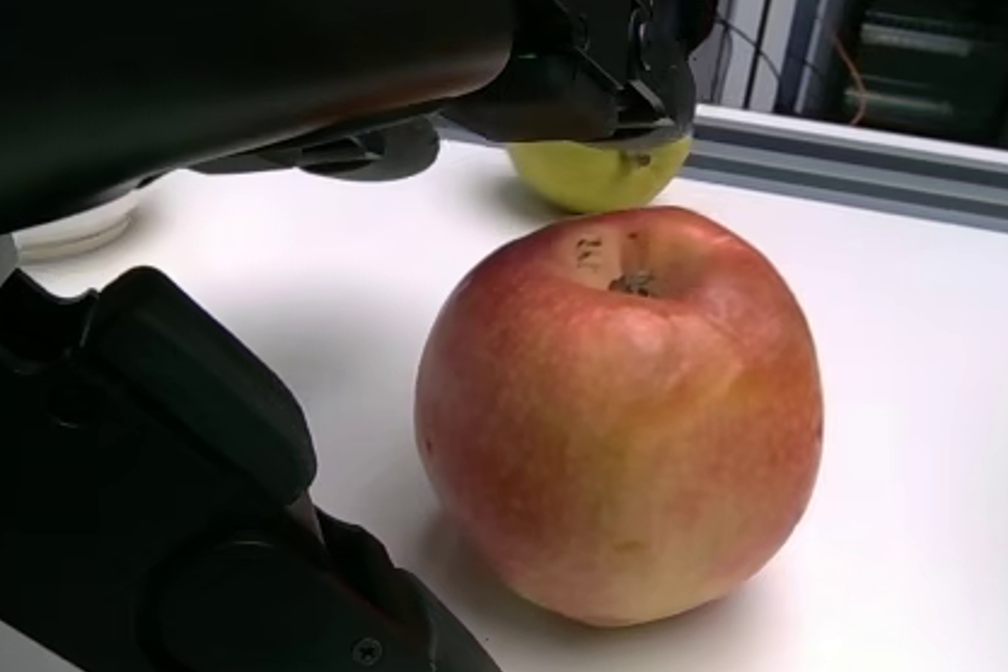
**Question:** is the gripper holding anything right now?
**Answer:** no, it doesn't look like it's holding anything.

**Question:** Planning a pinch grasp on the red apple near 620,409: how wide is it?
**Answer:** 6.1 centimeters

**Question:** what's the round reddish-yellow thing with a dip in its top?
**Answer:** an apple

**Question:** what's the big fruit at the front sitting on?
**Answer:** a white table

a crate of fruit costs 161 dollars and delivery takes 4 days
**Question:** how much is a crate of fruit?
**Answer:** a crate of fruit costs 161 dollars.

